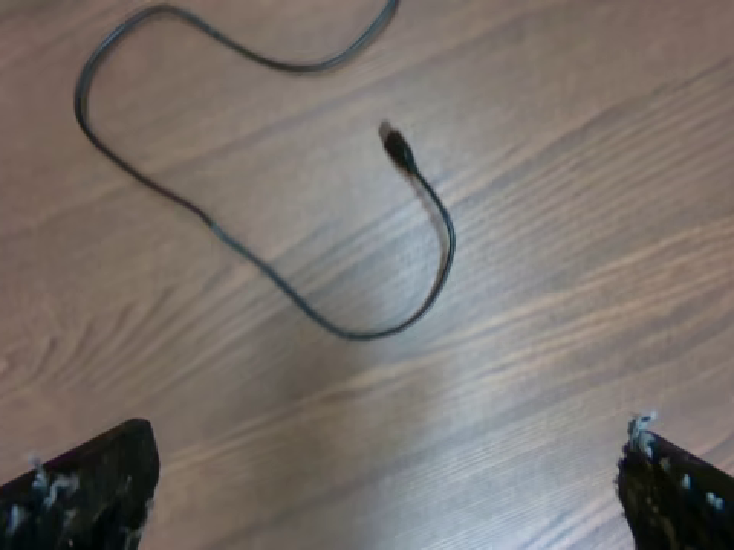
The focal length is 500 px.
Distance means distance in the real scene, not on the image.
distance from point (43, 92) to point (343, 148)? Say it as you would aloud.
Two hundred forty-six millimetres

How far does point (43, 92) lie from the point of view of this shot? Say it as you would aloud.
Four hundred fourteen millimetres

I'm wondering how far point (363, 60) is from point (583, 243). Say it as you would aloud.
Two hundred thirty-four millimetres

How far do you reckon point (130, 203) is from point (162, 255)? Say it as you would aloud.
Forty-nine millimetres

Range to point (343, 148)? Say it as you would aloud.
Four hundred four millimetres

What is the distance between the camera and point (583, 243)? Say it as you would aloud.
Three hundred ninety-three millimetres

How far is point (162, 255) from where the picture was taken? Say it as you would aloud.
Four hundred two millimetres

